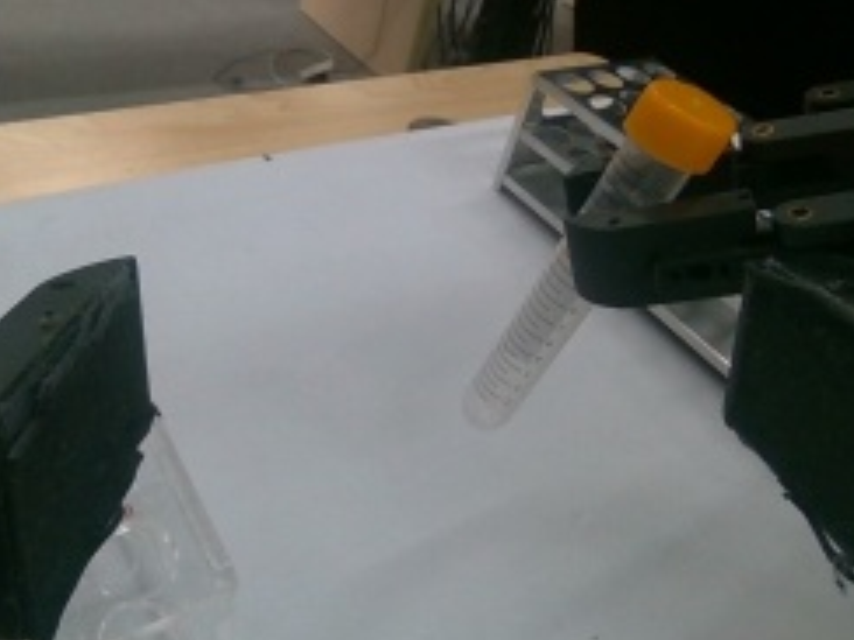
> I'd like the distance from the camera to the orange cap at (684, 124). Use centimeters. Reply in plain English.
15.5 centimetres, roughly.
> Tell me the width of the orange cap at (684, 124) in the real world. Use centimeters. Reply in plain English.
Best guess: 2.0 centimetres.
